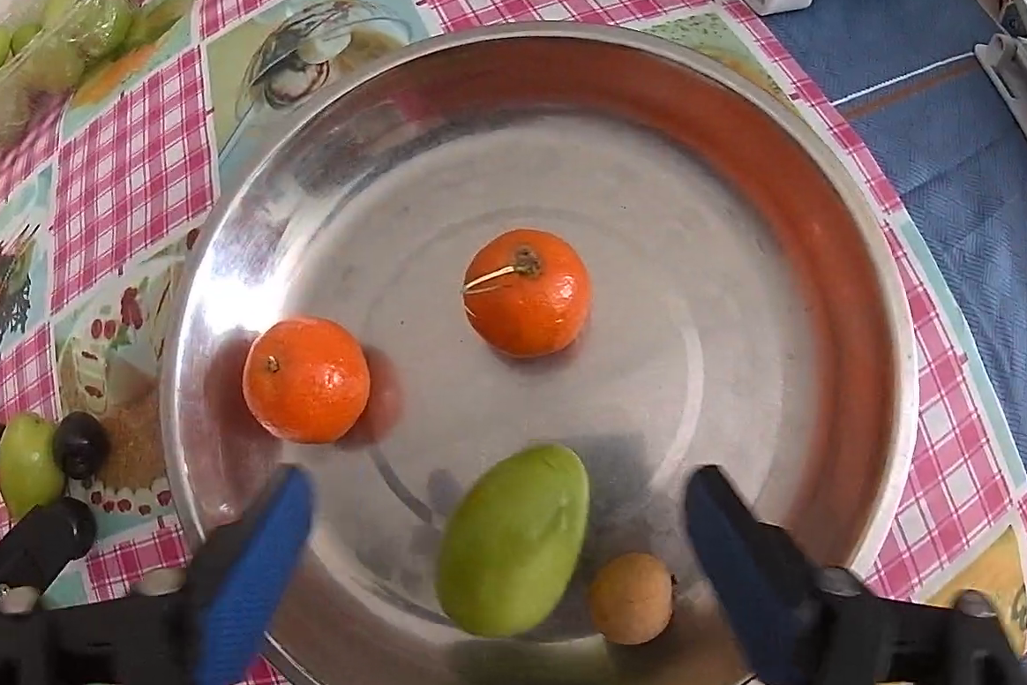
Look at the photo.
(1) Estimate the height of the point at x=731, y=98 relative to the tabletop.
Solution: 30 millimeters
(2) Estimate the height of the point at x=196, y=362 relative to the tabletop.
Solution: 25 millimeters
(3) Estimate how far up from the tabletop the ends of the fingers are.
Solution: 33 millimeters
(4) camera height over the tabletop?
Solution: 165 millimeters
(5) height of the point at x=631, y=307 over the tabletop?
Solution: 0 millimeters
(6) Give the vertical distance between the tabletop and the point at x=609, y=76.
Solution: 21 millimeters
